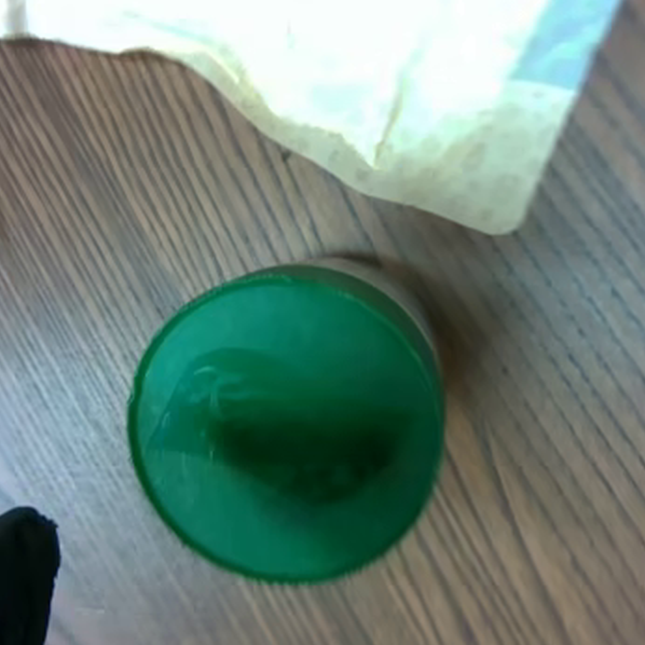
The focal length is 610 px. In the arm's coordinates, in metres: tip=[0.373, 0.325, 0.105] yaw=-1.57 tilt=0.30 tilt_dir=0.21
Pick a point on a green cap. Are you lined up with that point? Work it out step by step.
Green cap: at (288, 399)
Where the gripper would land: (376, 474)
Offset right in the picture ≈ -0.019 m
Offset up in the picture ≈ 0.015 m
Picture right, in the arm's axes = (cos(yaw), sin(yaw)) = (cos(-1.57), sin(-1.57)) = (0.001, -1.000)
Picture up, in the arm's axes = (-sin(yaw), cos(yaw)) = (1.000, 0.001)
Move = offset right * picture right + offset up * picture up = -0.019 * (0.001, -1.000) + 0.015 * (1.000, 0.001) = (0.015, 0.019) m
Goal = tip + move = (0.373, 0.325) + (0.015, 0.019) = (0.388, 0.344) m
Length of the move = sqrt(0.015^2 + 0.019^2) = 0.024 m
Lined up (within 0.02 m)? 0.024 >= 0.02, so no
